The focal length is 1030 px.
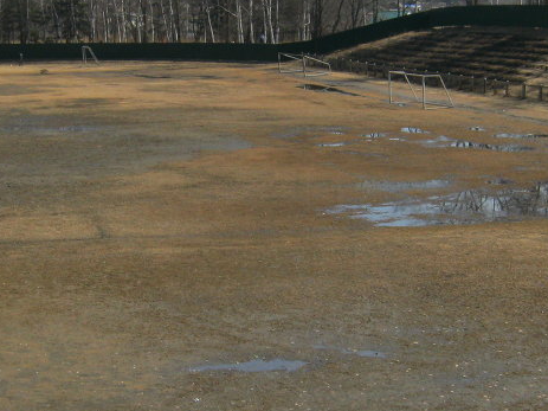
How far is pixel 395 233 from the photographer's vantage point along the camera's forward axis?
2179cm

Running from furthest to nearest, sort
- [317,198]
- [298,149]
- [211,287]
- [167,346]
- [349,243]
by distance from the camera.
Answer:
[298,149] → [317,198] → [349,243] → [211,287] → [167,346]

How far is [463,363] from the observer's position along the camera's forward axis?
13647mm

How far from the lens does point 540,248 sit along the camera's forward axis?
20310 millimetres

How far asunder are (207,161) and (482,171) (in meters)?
8.43

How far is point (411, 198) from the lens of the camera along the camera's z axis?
2619cm

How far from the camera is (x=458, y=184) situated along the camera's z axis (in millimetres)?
28329

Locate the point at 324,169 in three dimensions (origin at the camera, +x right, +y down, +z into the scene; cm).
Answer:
(151, -105, 3090)

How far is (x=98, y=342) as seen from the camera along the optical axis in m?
14.5

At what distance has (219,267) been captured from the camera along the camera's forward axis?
18.9 m

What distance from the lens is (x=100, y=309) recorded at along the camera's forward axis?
53.0 ft

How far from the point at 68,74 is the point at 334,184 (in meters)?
54.8

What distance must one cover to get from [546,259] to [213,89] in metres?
46.1

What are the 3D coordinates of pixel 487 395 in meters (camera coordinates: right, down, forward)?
(2.57, 2.29, 12.48)

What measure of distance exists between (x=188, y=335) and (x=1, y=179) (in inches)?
626

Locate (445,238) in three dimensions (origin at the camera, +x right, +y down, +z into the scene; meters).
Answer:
(3.51, 0.68, 21.24)

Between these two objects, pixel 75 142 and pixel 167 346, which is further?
pixel 75 142

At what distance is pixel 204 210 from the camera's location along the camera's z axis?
80.4 ft

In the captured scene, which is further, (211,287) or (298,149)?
(298,149)

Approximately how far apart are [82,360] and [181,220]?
967cm

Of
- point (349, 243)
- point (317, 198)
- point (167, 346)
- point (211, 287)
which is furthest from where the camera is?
point (317, 198)

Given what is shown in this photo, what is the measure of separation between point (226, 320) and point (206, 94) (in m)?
45.3
